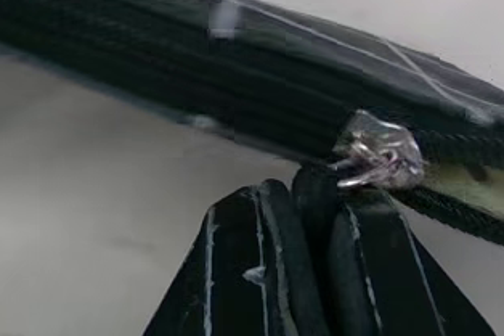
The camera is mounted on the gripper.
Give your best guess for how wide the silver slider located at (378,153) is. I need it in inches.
Just about 0.4 inches.
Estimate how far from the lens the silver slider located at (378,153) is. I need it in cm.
About 8.4 centimetres.
